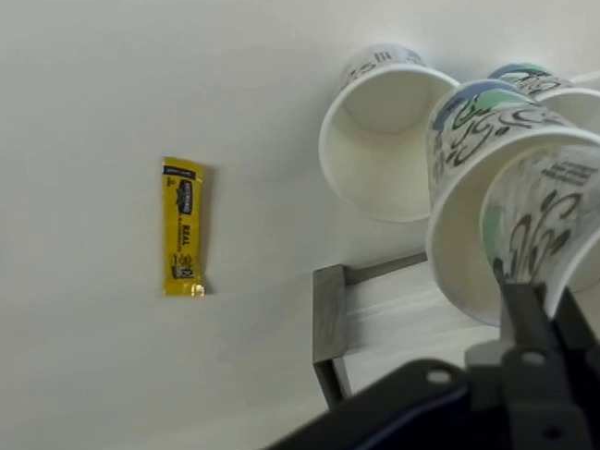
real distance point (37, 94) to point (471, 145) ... 12.3 inches
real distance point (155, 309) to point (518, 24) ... 13.3 inches
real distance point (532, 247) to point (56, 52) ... 14.4 inches
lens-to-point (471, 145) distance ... 10.6 inches
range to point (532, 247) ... 7.0 inches
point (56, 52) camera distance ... 18.0 inches
